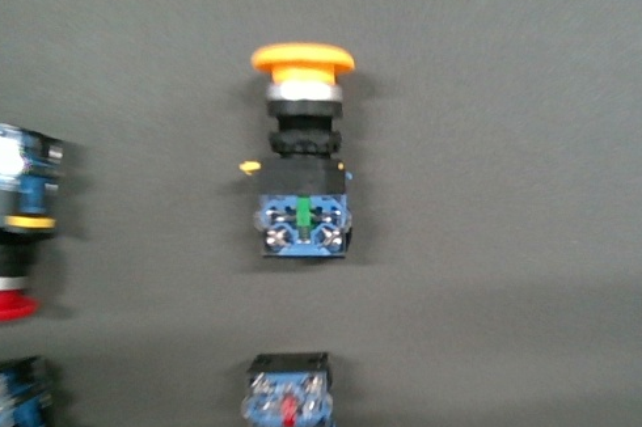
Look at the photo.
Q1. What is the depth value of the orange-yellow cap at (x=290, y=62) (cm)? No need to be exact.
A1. 18

